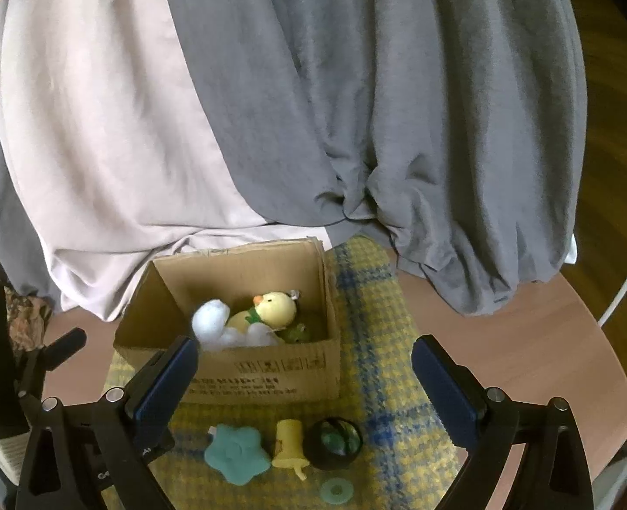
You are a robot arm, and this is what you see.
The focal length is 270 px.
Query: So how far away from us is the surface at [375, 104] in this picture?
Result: about 30.3cm
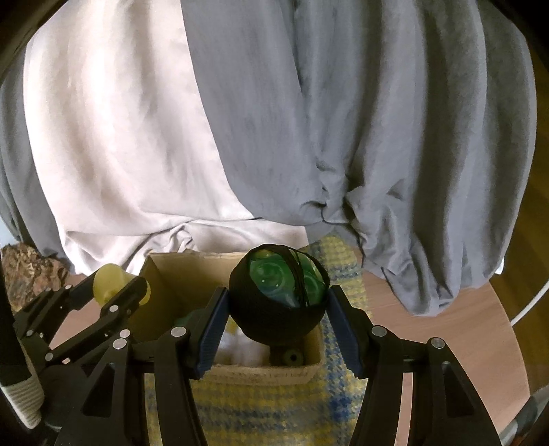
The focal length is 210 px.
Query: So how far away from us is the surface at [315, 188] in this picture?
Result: about 35.8cm
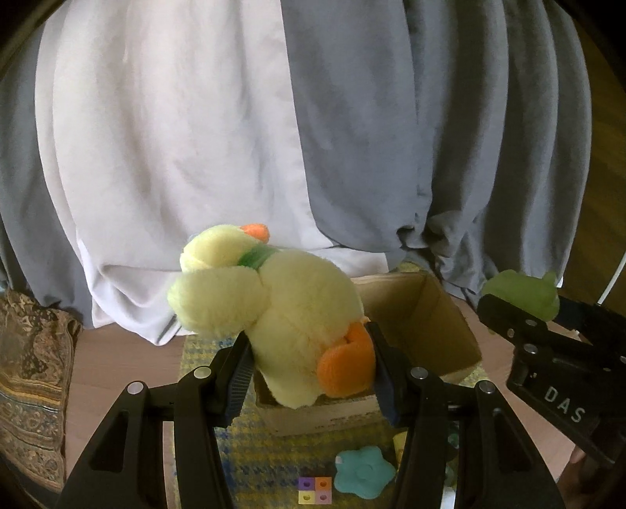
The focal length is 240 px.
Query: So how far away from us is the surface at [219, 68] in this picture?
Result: about 19.6cm
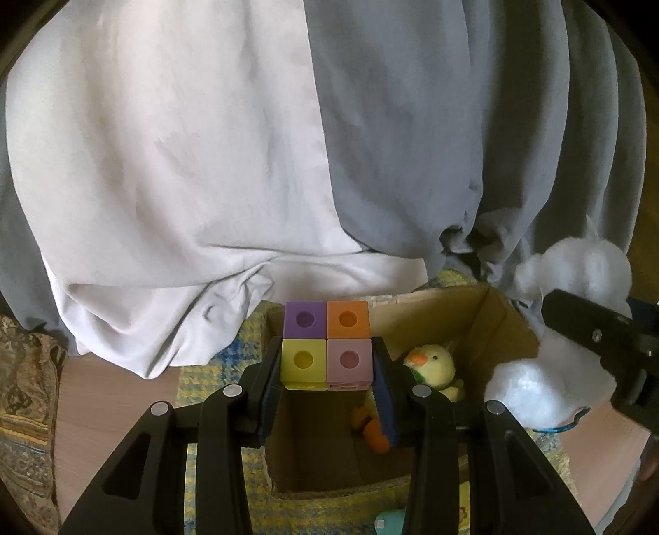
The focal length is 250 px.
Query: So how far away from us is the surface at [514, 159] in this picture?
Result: about 24.7cm
